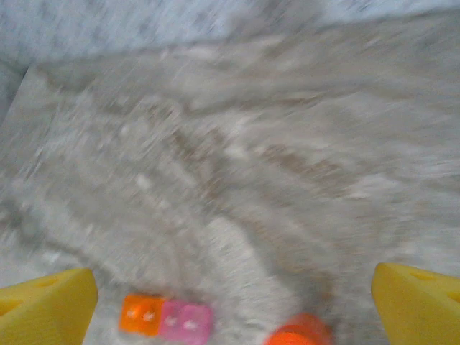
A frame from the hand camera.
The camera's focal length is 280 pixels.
### From fingertips to the end orange lid at <304, 334>, what's the distance in m? A rough figure will do.
~0.15 metres

